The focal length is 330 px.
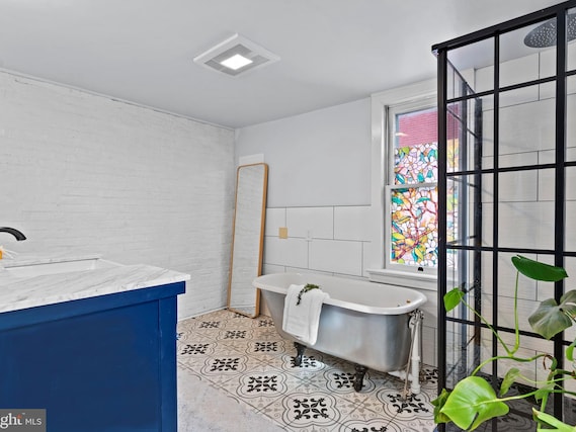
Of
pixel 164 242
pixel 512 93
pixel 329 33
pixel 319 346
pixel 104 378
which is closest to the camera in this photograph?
pixel 104 378

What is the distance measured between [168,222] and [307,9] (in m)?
2.61

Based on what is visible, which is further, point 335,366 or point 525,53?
point 335,366

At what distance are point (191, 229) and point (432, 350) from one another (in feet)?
9.02

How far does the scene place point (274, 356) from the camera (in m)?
2.83

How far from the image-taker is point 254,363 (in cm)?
271

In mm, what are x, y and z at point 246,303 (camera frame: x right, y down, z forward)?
(-490, 1035, 3942)

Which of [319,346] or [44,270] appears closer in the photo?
[44,270]

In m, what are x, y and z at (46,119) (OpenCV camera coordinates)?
(-2.01, -0.80, 2.82)

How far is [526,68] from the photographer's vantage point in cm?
152

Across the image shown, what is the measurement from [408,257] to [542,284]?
128 centimetres

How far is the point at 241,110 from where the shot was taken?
11.6ft

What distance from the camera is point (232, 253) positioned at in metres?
4.18

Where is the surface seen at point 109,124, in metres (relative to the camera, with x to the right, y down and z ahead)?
(-1.68, -0.86, 3.19)

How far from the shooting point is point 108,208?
3189 mm

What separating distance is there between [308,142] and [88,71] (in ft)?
6.66

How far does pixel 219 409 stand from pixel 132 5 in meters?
2.40

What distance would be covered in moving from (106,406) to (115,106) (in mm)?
2854

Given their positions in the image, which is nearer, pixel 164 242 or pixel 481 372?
pixel 481 372

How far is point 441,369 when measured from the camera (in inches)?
59.8

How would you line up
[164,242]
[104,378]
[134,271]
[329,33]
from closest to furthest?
[104,378]
[134,271]
[329,33]
[164,242]

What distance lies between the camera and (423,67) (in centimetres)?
242

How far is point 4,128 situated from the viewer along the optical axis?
2.63 m
